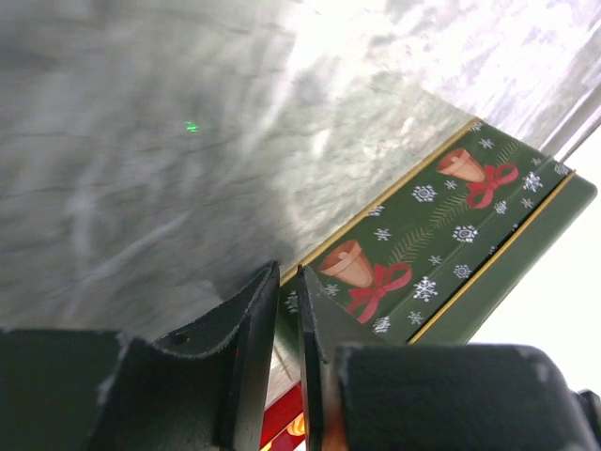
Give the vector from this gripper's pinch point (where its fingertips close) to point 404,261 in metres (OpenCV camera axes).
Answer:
(0.052, -0.003, 0.011)

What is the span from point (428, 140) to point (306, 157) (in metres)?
0.088

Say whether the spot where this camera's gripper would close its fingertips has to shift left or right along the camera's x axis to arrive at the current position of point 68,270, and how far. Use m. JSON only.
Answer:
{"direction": "left", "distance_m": 0.046}

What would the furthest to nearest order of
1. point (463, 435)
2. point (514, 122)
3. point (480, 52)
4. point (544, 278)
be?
point (544, 278) → point (514, 122) → point (480, 52) → point (463, 435)

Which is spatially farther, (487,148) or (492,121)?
(492,121)

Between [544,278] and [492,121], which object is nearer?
[492,121]

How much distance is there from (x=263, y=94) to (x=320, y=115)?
25 millimetres

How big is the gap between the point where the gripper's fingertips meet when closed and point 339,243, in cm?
3.3

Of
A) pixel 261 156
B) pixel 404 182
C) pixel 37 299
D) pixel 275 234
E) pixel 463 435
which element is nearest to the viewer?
pixel 463 435

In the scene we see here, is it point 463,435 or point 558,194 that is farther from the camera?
point 558,194

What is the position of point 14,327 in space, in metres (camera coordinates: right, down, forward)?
(-0.064, 0.023, 0.082)

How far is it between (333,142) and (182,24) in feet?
0.218

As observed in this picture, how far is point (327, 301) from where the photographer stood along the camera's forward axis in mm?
102

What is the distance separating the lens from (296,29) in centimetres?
8.4

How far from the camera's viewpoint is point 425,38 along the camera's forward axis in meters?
0.122

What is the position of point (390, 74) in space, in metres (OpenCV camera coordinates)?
(0.030, -0.051, 0.121)

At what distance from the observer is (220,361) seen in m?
0.056

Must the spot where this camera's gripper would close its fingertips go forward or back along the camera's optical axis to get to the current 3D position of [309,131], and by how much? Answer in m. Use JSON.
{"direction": "back", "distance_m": 0.038}

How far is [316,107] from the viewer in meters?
0.106

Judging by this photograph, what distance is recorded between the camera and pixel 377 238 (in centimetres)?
16.8

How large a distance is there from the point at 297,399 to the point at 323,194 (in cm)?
24.1

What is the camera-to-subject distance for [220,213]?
10.7cm

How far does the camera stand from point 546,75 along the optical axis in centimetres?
25.0

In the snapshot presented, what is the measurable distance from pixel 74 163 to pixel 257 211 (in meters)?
0.059

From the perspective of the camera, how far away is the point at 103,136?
69mm

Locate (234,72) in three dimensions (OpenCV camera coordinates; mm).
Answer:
(-14, -34, 80)
